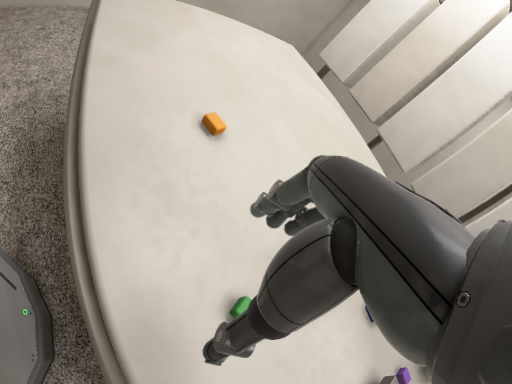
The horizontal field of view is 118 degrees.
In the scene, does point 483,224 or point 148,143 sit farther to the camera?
point 483,224

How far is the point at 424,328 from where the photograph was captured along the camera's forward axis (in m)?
0.047

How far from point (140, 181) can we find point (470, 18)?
5.947ft

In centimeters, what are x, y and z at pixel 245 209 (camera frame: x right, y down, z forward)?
(-2.0, 3.4, 48.1)

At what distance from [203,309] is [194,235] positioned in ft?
0.394

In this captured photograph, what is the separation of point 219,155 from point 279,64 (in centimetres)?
76.5

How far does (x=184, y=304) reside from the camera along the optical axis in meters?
0.321

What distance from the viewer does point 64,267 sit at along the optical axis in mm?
792

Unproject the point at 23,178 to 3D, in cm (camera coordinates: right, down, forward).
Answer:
(-112.2, -6.5, 82.1)

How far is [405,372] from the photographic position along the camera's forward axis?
450 millimetres

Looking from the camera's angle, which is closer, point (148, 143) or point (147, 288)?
point (147, 288)

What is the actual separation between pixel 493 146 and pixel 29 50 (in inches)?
122.14

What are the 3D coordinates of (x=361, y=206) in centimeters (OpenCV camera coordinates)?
(3.8, 0.5, 8.4)

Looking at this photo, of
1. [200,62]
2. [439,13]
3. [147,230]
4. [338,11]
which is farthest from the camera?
[338,11]

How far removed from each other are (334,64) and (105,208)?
1.778 metres

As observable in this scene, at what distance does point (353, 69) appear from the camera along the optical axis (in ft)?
4.872

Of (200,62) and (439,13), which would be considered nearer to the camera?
(200,62)

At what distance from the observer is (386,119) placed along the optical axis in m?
1.478

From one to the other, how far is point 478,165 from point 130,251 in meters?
1.543

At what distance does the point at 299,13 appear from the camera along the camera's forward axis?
282.5cm

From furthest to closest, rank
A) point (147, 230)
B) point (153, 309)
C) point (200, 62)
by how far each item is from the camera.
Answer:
1. point (200, 62)
2. point (147, 230)
3. point (153, 309)

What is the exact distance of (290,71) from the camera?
107.6cm

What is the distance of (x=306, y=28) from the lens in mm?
3121
